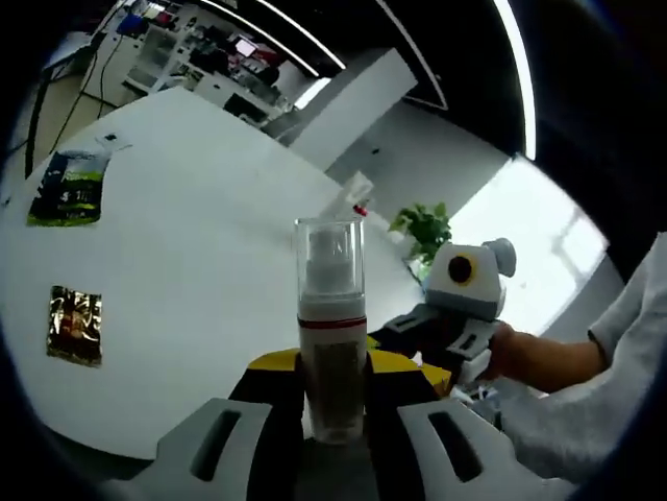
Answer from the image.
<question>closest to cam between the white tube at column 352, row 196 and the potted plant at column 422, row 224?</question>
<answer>the white tube</answer>
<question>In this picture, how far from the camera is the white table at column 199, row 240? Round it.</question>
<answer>0.25 m or so.</answer>
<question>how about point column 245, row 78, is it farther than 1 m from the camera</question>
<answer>Yep</answer>
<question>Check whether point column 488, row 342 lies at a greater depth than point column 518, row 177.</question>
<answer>Nope</answer>
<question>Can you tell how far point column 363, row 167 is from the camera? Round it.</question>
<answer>Maybe 3.42 m.</answer>
